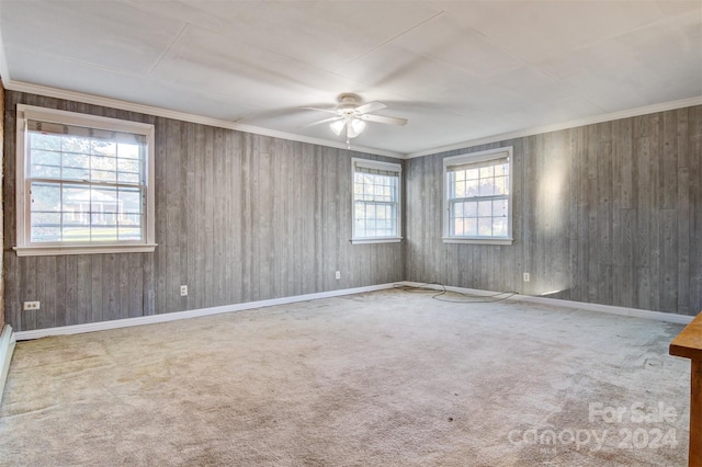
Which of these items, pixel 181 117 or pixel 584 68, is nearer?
pixel 584 68

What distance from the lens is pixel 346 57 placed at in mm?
3039

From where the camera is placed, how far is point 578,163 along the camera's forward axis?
4.87 m

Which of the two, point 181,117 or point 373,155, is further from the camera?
point 373,155

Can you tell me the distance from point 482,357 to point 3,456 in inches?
118

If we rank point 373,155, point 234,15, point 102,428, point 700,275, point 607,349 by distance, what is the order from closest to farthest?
point 102,428
point 234,15
point 607,349
point 700,275
point 373,155

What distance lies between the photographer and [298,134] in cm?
554

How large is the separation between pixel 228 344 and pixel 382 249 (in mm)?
3807

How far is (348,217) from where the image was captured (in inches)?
247

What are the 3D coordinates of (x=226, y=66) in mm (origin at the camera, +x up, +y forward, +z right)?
(1472, 3225, -1095)

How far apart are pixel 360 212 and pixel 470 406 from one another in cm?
455

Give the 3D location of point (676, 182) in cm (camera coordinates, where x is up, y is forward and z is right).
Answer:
(58, 416, 369)

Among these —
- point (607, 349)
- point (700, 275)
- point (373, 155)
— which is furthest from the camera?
point (373, 155)

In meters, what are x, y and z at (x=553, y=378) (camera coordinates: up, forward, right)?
(-1.02, 2.57, 1.42)

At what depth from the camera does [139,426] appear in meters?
1.99

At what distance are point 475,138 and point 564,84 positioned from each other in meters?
2.20

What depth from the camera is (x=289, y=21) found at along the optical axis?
8.25 ft

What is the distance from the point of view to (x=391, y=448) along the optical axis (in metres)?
1.77

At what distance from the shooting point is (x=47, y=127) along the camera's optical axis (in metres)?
3.72

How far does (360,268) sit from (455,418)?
14.4 ft

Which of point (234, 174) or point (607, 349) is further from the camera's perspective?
point (234, 174)

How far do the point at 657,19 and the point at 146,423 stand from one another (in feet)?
13.5

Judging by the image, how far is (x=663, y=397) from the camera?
2262 millimetres
